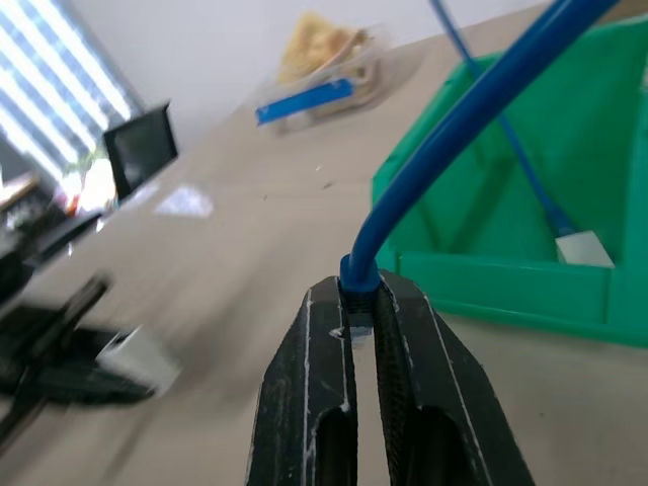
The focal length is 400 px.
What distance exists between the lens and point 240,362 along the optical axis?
0.803 ft

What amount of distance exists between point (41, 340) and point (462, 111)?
239 mm

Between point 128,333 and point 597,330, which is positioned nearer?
point 597,330

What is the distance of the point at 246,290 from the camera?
31.0 cm

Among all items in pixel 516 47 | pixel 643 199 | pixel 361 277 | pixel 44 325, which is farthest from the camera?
pixel 44 325

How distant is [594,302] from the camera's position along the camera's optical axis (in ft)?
0.477

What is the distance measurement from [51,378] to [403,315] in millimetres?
223

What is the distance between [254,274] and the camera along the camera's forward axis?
0.322 meters

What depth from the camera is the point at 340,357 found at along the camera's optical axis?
65 millimetres

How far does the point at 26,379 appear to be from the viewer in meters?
0.211

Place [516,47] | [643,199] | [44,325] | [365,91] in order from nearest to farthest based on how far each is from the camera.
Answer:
[516,47] < [643,199] < [44,325] < [365,91]

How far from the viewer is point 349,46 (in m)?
0.472

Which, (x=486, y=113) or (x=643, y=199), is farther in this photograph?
(x=643, y=199)

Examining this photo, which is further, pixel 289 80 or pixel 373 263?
pixel 289 80

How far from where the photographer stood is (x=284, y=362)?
0.066 meters

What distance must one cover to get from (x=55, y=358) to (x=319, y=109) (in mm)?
414

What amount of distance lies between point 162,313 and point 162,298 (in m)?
0.025

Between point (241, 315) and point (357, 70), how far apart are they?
12.83 inches

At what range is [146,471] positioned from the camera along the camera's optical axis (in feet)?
0.711

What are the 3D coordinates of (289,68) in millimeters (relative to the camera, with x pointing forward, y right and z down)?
(524, -38, -230)

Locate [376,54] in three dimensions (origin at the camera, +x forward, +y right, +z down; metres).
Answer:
(0.442, 0.064, -0.210)

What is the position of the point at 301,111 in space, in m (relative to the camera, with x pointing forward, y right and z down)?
(0.532, -0.023, -0.175)

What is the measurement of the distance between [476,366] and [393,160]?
14.1 cm
